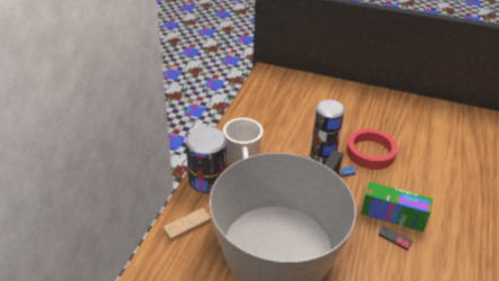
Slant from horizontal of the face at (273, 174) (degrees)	79
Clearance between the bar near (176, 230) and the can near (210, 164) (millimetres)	43
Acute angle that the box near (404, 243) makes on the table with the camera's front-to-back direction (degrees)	56
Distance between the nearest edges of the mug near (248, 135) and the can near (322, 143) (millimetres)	98
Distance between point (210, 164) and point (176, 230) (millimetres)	131
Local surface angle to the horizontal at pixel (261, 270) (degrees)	80
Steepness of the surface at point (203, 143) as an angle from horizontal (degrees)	0
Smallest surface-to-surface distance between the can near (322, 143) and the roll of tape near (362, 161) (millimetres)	28
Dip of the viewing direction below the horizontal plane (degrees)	41
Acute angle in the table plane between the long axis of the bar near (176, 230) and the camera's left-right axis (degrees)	35
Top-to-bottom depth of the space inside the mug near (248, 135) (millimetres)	71
